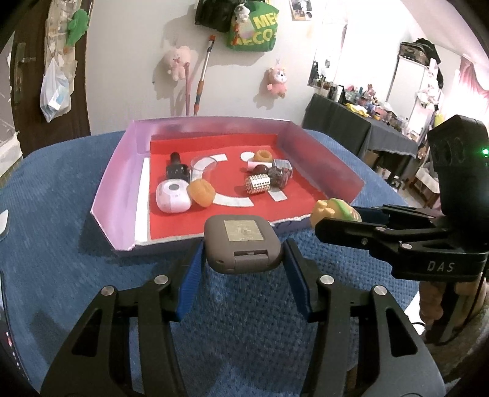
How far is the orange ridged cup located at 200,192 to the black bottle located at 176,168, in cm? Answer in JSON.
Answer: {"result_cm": 7.0}
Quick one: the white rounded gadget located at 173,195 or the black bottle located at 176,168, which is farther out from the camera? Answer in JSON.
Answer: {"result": "black bottle"}
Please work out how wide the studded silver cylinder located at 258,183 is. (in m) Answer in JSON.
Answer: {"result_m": 0.037}
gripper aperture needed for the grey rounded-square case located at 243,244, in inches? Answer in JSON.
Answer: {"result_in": 1.9}
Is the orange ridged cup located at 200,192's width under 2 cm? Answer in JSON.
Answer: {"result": false}
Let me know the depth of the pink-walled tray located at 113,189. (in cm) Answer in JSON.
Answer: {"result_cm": 17.5}
